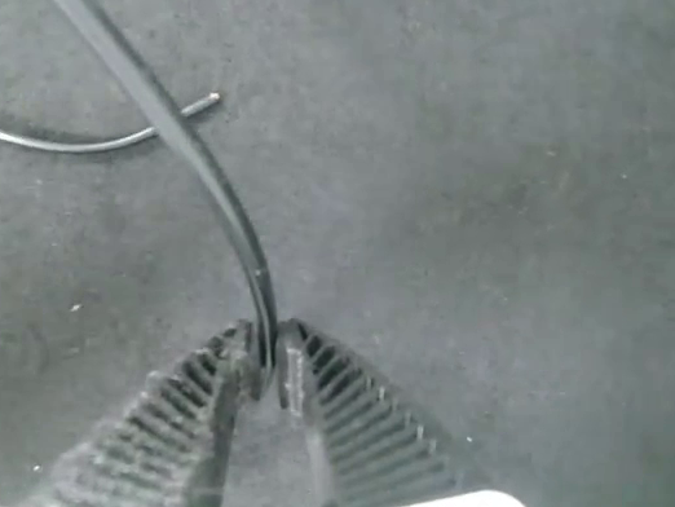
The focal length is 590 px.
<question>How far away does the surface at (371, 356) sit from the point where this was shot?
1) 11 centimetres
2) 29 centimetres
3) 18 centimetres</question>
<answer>3) 18 centimetres</answer>
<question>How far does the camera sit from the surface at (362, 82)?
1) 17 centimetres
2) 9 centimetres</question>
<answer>1) 17 centimetres</answer>
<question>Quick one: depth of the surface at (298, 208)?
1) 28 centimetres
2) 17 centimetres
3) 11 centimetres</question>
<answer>2) 17 centimetres</answer>
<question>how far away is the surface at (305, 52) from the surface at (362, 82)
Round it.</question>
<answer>2 centimetres</answer>
